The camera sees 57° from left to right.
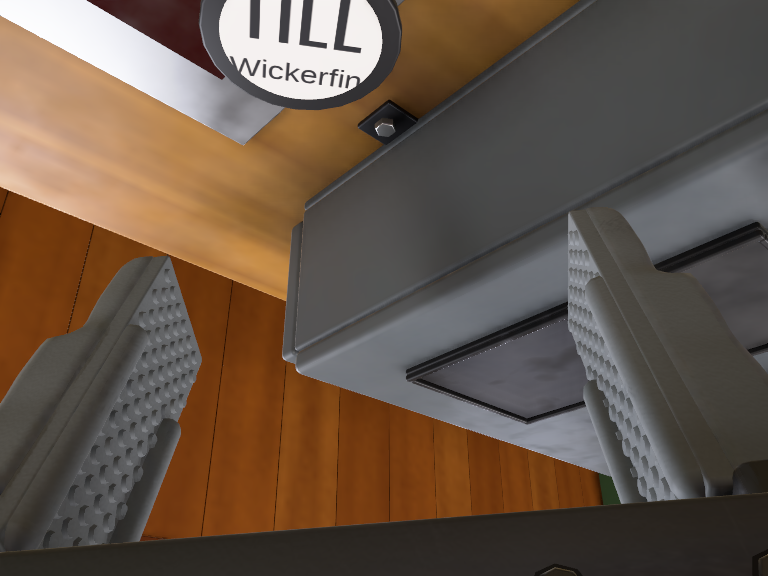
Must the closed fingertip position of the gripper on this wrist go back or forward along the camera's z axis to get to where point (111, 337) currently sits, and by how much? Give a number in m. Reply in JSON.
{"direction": "back", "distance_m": 0.031}

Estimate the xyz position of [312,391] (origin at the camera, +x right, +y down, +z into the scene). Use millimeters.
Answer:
(-223, 323, 2208)

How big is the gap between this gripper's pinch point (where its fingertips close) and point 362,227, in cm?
17.6

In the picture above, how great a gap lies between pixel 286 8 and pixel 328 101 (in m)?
0.04

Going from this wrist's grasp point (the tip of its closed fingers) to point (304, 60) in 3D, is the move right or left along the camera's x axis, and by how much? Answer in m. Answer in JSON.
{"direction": "left", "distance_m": 0.022}

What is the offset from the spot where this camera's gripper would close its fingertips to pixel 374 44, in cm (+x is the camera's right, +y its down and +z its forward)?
(-0.1, -7.3, 5.8)

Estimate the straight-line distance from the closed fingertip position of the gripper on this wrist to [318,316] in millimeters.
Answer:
178

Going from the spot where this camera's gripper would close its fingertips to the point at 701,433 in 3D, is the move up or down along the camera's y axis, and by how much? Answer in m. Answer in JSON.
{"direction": "down", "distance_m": 0.017}

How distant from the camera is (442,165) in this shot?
297 mm

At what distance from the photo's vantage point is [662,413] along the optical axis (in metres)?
0.09

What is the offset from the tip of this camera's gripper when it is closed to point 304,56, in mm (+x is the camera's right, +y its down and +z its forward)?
(-22, -71, 61)

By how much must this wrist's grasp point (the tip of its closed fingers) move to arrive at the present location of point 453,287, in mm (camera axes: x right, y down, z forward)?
(28, -1, 113)

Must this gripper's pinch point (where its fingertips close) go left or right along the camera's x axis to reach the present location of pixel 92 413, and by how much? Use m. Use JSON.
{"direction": "left", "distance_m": 0.042}

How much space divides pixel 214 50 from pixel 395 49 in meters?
0.06

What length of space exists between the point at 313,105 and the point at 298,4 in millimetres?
40

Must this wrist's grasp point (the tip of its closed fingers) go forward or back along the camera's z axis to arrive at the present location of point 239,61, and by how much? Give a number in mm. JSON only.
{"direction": "forward", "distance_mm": 63}

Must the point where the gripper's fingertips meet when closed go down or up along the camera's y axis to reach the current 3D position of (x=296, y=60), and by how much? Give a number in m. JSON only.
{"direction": "up", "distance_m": 0.070}

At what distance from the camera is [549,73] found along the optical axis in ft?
0.88

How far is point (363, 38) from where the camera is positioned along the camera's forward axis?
0.21 metres

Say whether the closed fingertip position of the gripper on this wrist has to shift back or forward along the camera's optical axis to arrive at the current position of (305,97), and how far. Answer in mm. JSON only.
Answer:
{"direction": "forward", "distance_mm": 76}
